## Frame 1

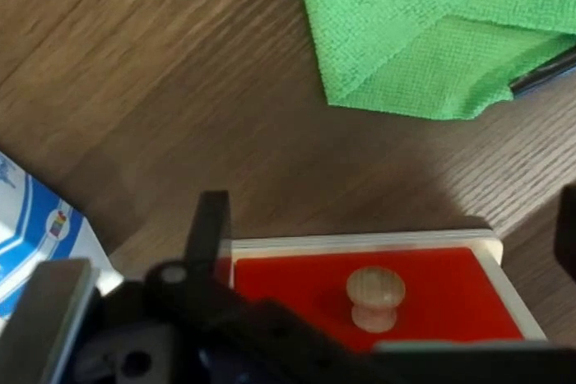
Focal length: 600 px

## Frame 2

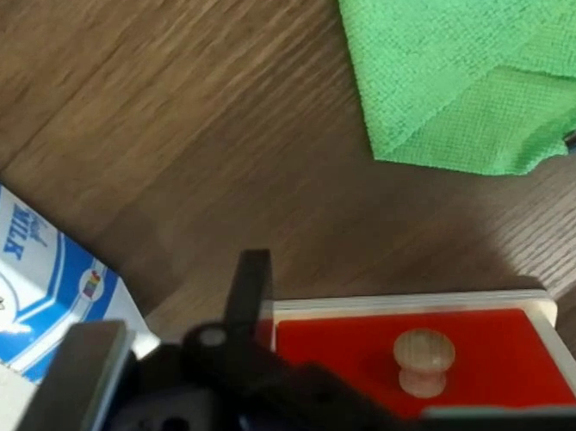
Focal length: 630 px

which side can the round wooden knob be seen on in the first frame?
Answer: right
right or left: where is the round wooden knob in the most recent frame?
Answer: right
